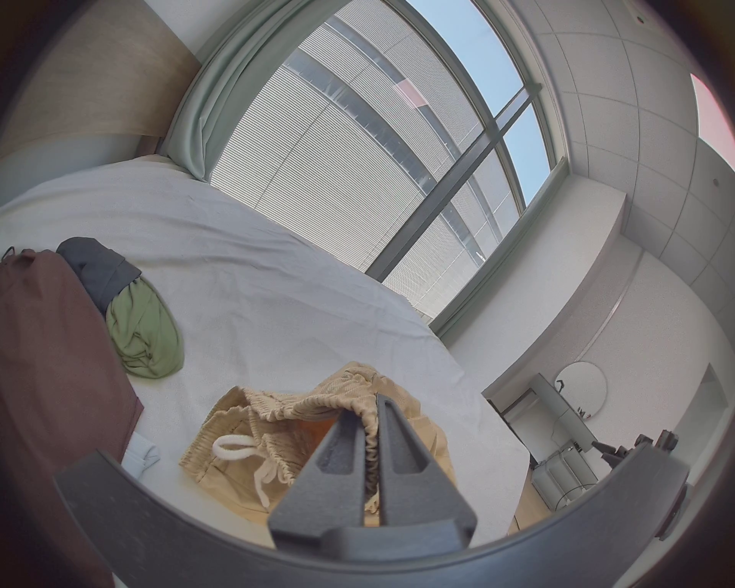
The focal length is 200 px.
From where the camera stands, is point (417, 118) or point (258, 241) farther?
point (417, 118)

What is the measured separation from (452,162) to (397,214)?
64.8 cm

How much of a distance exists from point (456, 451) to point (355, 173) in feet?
4.60

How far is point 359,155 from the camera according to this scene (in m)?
1.06

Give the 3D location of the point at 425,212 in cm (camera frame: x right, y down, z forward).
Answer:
(43.7, -62.1, 139.7)

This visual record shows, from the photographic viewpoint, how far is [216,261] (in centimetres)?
40.1

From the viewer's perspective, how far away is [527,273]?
1681 mm

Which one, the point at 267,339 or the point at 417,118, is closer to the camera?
the point at 267,339

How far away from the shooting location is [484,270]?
1835 mm

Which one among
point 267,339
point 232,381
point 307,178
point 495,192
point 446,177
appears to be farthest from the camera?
point 495,192

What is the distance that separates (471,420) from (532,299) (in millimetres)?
1632

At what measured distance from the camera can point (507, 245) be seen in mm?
1734

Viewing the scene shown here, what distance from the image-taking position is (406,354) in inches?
29.26

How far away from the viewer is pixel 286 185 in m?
0.99

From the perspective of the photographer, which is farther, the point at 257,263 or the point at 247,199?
the point at 247,199

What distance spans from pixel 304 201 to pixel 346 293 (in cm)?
66.6

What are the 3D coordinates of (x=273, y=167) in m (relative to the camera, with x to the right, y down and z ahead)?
(-0.508, -0.691, 0.902)

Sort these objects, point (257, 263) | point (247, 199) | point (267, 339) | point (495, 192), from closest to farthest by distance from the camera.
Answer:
point (267, 339), point (257, 263), point (247, 199), point (495, 192)

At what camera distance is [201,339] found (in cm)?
24.8

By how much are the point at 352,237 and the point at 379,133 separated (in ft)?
2.36

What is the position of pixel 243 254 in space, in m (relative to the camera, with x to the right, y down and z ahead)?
(-0.360, -0.117, 0.514)

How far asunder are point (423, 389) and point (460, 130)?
70.03 inches

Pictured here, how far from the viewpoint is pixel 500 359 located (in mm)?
1644
